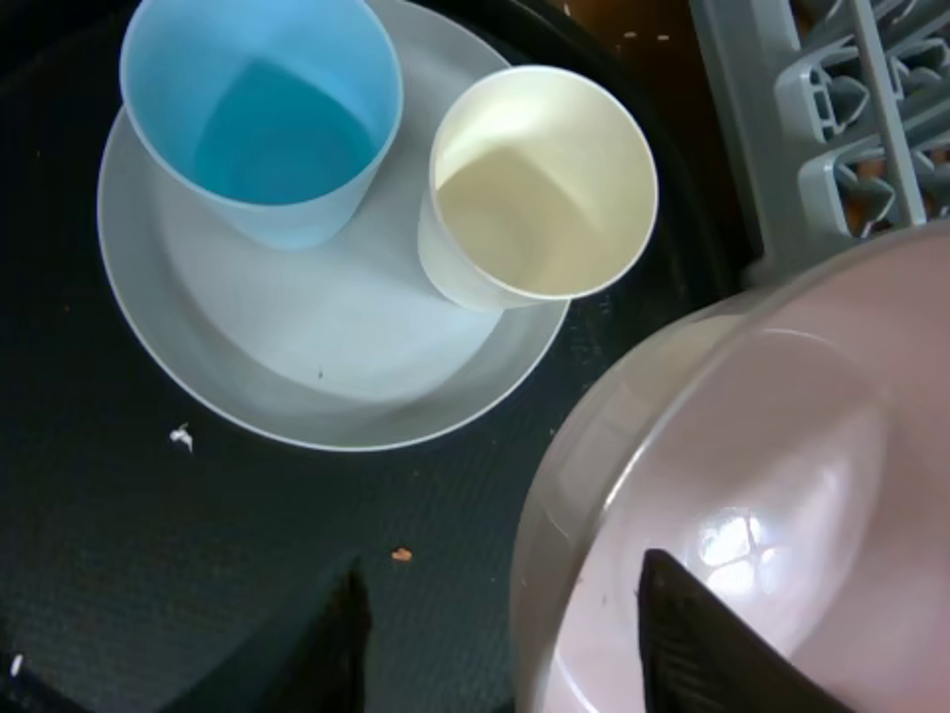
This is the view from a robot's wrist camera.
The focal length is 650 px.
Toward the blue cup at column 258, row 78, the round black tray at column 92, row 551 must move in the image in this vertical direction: up.
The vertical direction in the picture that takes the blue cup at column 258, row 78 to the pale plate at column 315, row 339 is down.
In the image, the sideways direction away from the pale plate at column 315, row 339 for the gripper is right.
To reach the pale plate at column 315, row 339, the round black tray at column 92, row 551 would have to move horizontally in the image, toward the right.
